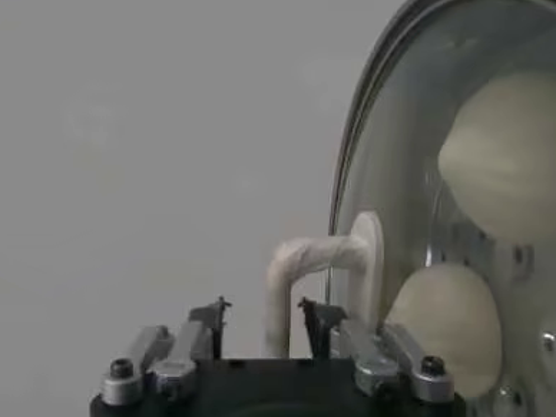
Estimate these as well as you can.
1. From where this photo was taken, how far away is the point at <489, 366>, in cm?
~26.9 cm
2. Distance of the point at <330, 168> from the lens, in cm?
~59.0 cm
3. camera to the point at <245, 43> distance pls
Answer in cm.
~57.5 cm
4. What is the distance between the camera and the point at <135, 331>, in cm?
~53.4 cm
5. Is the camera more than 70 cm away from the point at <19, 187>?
no
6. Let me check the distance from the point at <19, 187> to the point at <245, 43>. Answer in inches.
~12.4 in
